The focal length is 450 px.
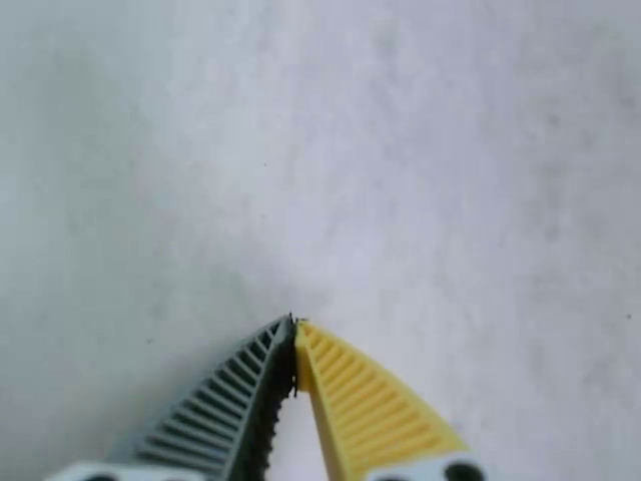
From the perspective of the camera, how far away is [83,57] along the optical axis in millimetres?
168

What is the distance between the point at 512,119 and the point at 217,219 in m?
0.11

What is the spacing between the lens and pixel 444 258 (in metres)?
0.15

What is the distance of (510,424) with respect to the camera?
0.14m

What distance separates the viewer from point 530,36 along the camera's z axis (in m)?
0.17

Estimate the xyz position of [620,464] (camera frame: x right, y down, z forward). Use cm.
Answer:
(9.1, 6.8, 13.6)

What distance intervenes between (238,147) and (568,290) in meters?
0.12

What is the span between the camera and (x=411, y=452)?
83 millimetres

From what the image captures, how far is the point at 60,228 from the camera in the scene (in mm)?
154

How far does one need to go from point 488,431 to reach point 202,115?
0.14 m

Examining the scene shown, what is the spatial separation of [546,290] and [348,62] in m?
0.10

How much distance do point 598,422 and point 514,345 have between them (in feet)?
0.11

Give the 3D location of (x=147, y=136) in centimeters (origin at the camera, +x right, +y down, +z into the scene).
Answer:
(-6.2, -3.7, 16.1)

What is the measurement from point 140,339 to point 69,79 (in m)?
0.10

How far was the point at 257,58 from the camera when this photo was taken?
16.7 cm

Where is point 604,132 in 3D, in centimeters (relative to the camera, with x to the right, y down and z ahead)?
(9.9, -3.8, 15.9)

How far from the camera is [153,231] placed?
153 mm

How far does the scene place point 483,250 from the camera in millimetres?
151
